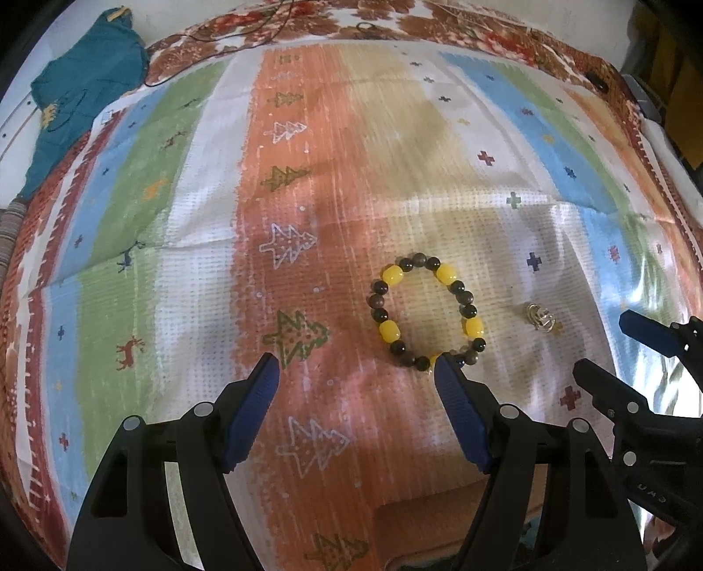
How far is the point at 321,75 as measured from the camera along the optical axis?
27.0cm

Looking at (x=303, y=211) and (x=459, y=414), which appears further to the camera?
(x=303, y=211)

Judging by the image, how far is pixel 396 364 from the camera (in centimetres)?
16.0

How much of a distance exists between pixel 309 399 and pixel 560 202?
0.28 m

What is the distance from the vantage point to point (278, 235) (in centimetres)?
18.7

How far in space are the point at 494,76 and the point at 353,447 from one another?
0.56 metres

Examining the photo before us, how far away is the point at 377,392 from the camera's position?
15.3cm

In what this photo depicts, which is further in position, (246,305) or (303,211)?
(303,211)

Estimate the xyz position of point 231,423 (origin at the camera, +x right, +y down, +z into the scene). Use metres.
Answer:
(-0.038, 0.041, 0.069)

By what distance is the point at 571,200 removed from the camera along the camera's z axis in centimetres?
21.1

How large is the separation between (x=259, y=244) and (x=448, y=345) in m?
0.15

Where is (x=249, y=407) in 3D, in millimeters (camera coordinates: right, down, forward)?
(-37, 41, 83)

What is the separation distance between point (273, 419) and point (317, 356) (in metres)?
0.05

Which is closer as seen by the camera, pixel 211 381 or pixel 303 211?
pixel 211 381

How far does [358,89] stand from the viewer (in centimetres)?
25.8

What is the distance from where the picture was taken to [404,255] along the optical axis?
0.606 feet

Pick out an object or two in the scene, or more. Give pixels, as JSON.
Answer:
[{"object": "yellow-and-dark bead bracelet", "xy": [429, 310]}]

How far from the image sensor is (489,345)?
16.4 cm
